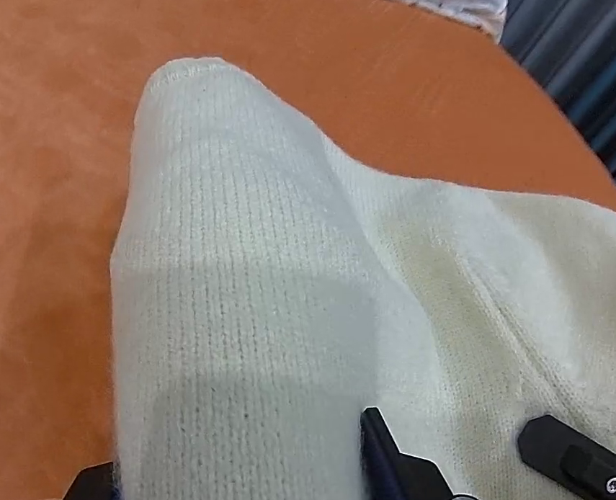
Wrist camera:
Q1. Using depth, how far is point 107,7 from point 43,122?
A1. 0.265 meters.

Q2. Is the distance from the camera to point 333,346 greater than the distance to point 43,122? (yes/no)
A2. No.

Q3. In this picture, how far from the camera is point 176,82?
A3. 0.181 meters.

